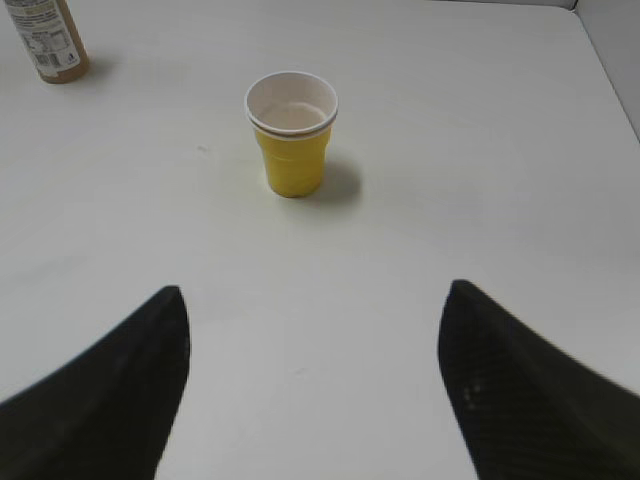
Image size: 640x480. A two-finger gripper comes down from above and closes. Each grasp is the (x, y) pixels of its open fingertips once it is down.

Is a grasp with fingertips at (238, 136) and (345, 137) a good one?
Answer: Yes

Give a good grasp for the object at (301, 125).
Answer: [[234, 131], [349, 127]]

